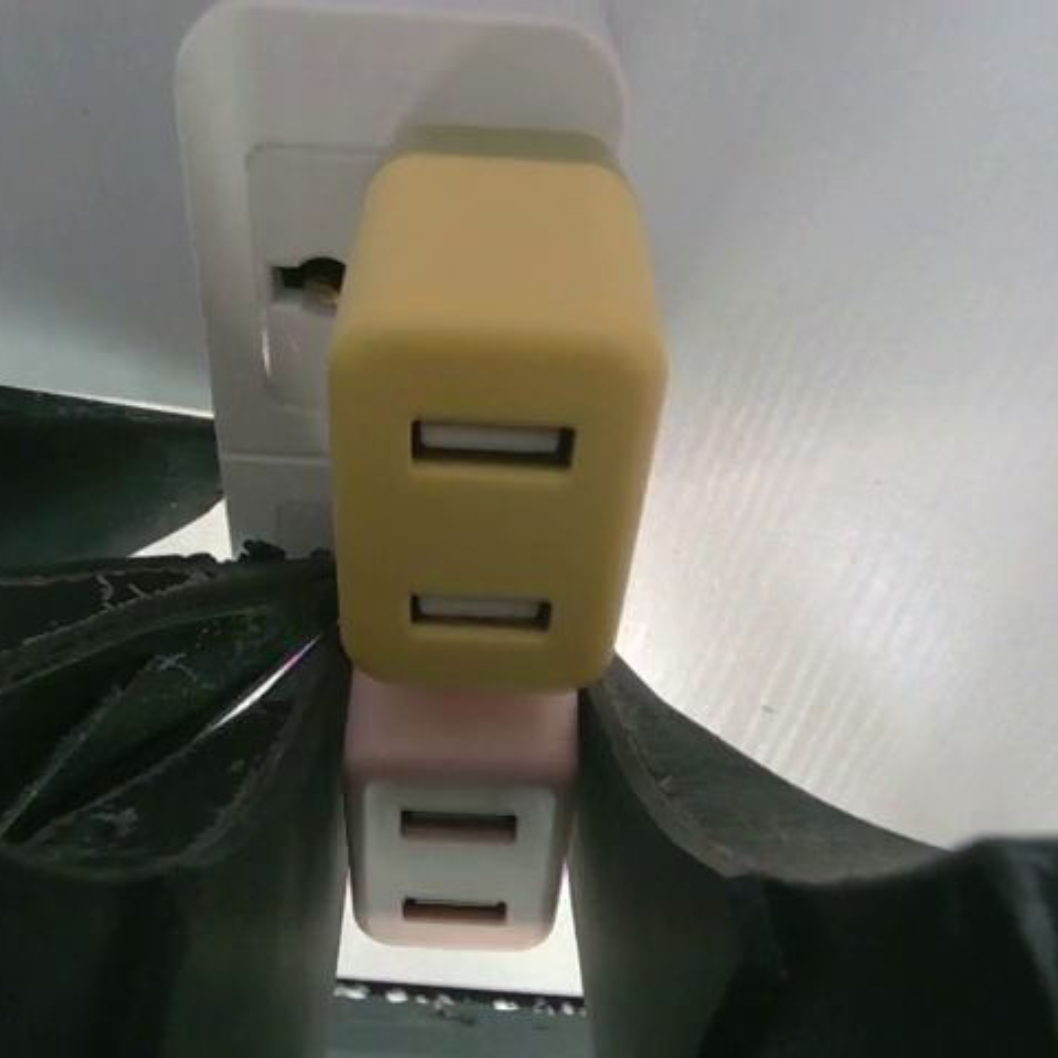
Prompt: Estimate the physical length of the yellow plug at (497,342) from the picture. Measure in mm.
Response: 57 mm

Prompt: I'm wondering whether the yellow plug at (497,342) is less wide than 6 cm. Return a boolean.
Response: true

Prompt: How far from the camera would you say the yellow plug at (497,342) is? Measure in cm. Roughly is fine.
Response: 7 cm

